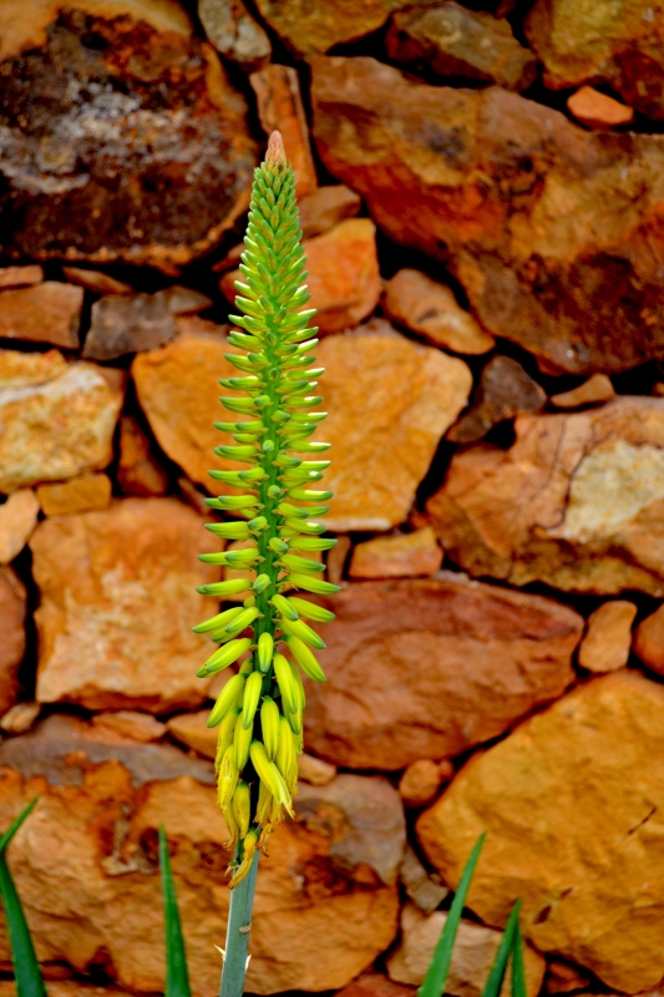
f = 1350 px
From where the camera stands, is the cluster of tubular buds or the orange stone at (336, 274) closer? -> The cluster of tubular buds
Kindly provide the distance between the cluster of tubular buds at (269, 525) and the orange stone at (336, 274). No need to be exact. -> Roughly 33cm
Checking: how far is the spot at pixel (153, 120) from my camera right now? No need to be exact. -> Roughly 98cm
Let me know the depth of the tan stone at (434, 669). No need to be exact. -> Roughly 104cm
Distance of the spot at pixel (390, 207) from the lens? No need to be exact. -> Roughly 101cm
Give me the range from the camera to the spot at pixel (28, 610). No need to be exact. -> Roughly 104cm
